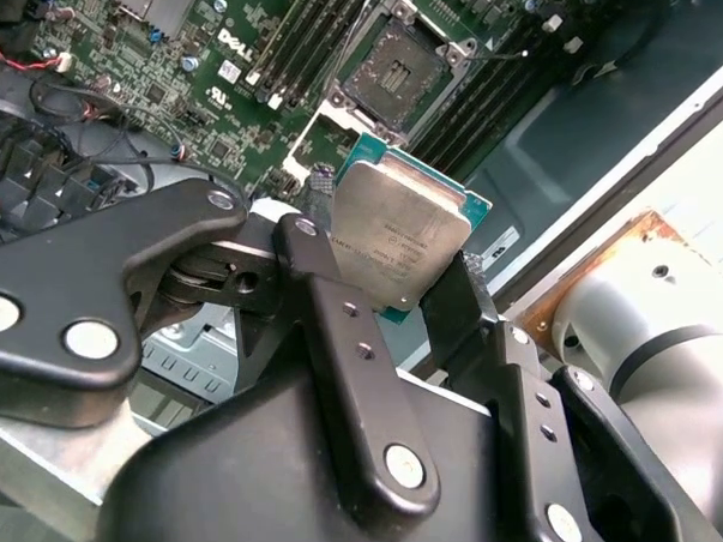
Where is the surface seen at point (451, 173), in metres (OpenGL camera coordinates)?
(0.069, 0.075, -0.366)

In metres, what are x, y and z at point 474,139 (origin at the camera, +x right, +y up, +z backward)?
(0.083, 0.097, -0.352)

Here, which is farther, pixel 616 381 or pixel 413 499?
pixel 616 381

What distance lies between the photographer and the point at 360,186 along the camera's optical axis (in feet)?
0.442

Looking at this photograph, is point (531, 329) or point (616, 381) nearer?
point (616, 381)

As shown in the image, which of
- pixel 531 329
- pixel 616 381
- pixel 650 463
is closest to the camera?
pixel 650 463

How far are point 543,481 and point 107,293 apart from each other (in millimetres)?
70

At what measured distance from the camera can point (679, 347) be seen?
1.117 ft

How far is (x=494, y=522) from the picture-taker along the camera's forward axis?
7.0 cm

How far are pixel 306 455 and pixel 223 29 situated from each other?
0.329 meters

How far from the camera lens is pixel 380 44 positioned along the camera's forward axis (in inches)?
12.61

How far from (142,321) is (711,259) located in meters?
0.489

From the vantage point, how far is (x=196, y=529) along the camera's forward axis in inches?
1.92

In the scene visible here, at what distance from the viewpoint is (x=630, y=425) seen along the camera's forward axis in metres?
0.105

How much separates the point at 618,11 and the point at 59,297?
365 mm

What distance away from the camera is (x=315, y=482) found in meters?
0.060

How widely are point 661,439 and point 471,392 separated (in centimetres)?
28.2

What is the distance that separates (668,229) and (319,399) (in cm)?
43.0

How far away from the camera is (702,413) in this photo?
12.22 inches

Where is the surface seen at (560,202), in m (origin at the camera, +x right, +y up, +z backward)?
(0.104, 0.036, -0.249)

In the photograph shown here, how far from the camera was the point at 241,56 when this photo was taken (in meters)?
0.328

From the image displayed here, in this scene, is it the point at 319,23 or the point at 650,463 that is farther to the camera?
the point at 319,23

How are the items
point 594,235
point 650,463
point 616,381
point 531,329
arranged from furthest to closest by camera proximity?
point 531,329 → point 616,381 → point 594,235 → point 650,463
